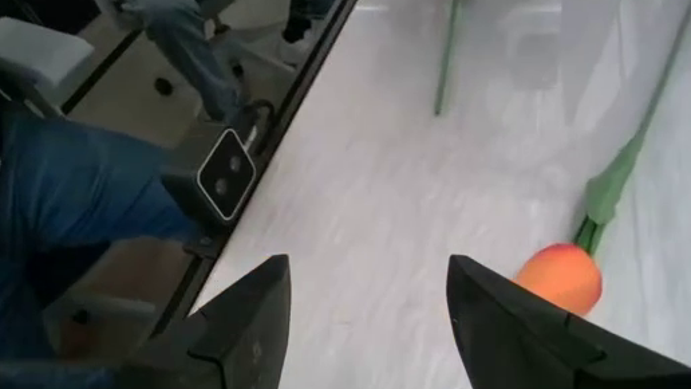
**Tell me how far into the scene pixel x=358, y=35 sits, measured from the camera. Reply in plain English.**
The camera is 37.4 cm from pixel x=358, y=35.

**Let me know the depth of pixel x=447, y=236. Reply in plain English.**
Maybe 24.2 cm.

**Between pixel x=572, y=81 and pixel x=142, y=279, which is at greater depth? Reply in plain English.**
That's pixel x=142, y=279.

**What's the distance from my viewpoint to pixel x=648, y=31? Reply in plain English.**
Depth: 31.9 cm.

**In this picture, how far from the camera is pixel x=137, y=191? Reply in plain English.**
It's about 53.3 cm away.

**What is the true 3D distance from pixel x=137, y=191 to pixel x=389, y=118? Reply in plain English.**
That's roughly 37.4 cm.

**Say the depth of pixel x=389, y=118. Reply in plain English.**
Somewhere near 30.7 cm.

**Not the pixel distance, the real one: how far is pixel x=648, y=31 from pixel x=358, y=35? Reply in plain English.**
About 21.7 cm, straight-line.

